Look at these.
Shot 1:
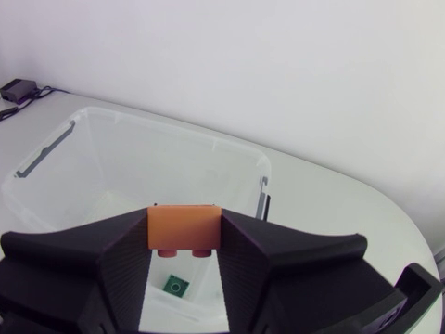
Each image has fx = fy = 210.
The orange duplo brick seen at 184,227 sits 0.09 metres from the camera.
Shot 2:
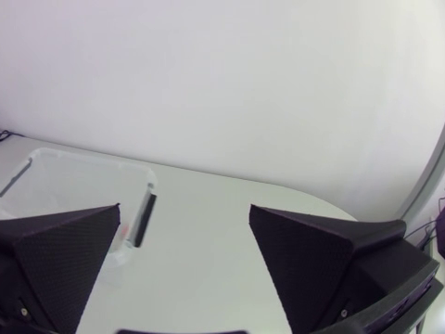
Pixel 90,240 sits 0.07 metres from the camera.
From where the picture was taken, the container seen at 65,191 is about 0.37 metres away.
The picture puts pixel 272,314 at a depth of 0.34 metres.
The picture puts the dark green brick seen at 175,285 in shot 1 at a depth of 0.28 metres.
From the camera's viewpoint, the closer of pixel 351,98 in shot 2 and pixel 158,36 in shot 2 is pixel 158,36 in shot 2.
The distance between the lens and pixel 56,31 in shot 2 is 0.38 metres.
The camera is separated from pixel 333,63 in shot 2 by 0.46 metres.
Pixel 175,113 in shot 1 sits 0.56 metres from the camera.
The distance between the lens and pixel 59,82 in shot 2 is 0.48 metres.
